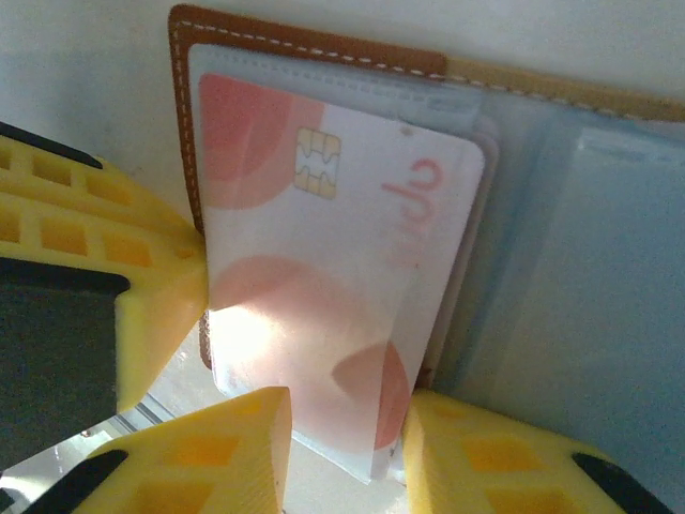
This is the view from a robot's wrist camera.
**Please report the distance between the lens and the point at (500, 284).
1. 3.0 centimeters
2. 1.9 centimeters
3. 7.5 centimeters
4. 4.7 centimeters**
3. 7.5 centimeters

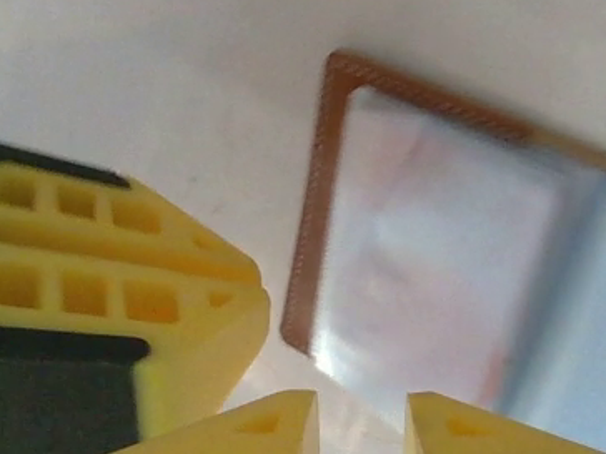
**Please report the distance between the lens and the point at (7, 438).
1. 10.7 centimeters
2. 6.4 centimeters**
1. 10.7 centimeters

